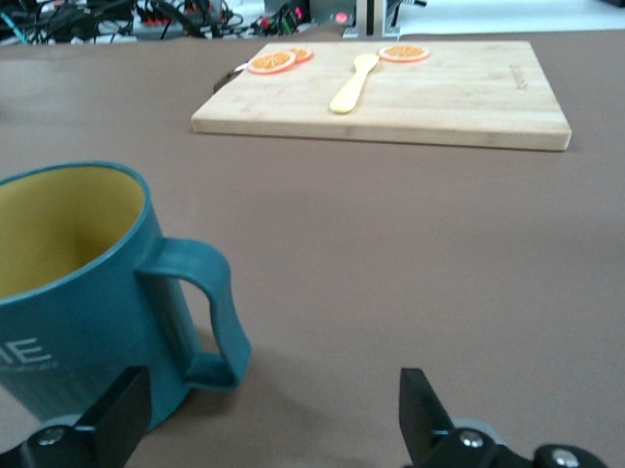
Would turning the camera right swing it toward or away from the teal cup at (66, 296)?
away from
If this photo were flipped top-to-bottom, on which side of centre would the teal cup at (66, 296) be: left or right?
left
